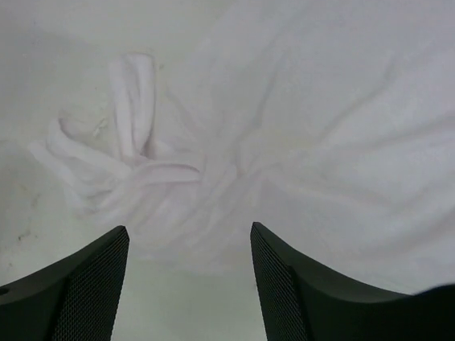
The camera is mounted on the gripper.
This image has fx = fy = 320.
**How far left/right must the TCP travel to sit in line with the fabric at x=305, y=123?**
8.9 cm to the right

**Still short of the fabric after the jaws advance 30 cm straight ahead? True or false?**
false

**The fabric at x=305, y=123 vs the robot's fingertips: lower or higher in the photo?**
higher

